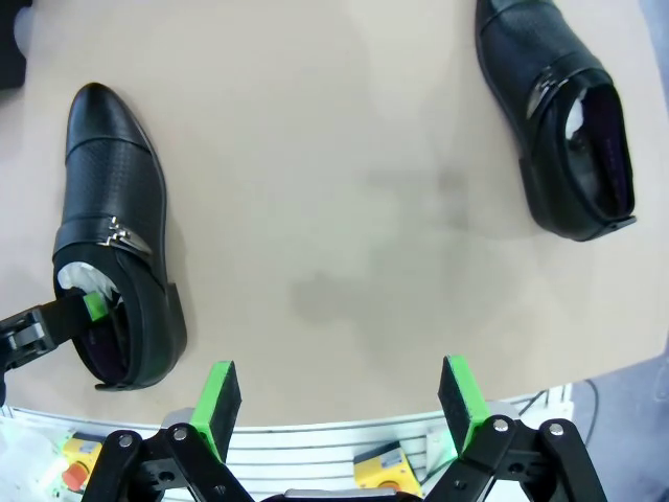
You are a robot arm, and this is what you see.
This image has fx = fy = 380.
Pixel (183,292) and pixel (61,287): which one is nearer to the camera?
pixel (61,287)

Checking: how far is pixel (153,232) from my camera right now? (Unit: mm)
279

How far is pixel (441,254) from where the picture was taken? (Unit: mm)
319

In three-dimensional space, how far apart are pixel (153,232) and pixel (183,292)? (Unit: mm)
69

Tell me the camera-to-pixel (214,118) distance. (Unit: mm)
303

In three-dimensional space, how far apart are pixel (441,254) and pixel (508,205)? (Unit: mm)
77

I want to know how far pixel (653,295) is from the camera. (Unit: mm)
324

